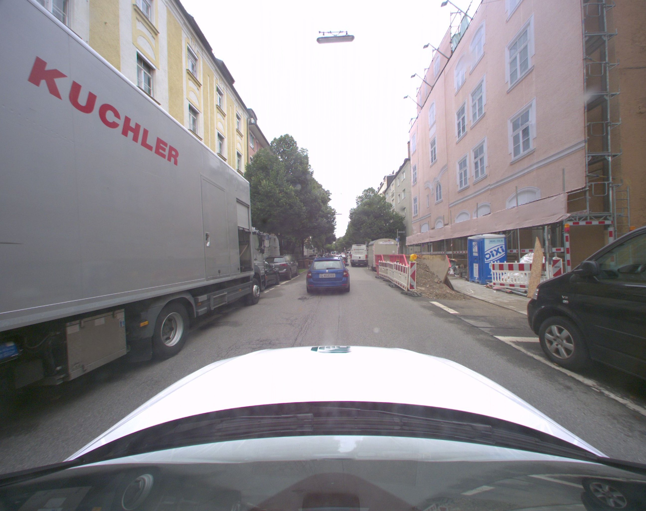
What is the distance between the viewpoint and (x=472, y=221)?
14.0m

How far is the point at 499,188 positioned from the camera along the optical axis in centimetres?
1267

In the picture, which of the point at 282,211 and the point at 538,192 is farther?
the point at 282,211

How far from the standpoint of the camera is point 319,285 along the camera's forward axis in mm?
8825

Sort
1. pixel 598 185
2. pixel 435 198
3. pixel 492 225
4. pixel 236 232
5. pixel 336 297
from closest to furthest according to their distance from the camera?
pixel 236 232, pixel 336 297, pixel 598 185, pixel 492 225, pixel 435 198

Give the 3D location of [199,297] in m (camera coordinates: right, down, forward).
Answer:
(-2.40, 0.81, 4.53)

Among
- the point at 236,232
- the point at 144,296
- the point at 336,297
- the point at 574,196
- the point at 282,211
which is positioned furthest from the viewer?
the point at 282,211

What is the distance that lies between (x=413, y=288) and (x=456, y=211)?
10.9 m

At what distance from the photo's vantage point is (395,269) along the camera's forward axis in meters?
11.2

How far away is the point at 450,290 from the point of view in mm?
9703

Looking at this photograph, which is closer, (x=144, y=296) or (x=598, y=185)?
(x=144, y=296)

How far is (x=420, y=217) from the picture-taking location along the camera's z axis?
82.2 ft

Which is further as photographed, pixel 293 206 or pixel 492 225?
pixel 293 206

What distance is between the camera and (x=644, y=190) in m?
8.29

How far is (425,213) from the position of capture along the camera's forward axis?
925 inches

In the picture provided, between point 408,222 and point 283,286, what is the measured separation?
27067 mm

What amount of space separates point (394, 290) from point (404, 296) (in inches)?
49.7

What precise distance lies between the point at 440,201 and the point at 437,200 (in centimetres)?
45

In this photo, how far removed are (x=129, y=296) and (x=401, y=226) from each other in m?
36.5

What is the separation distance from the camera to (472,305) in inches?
283

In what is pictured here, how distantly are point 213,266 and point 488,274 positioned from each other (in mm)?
11411

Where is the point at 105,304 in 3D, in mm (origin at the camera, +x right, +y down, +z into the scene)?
(-2429, 541, 2645)

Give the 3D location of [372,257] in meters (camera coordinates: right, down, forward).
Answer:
(4.09, 0.28, 21.92)
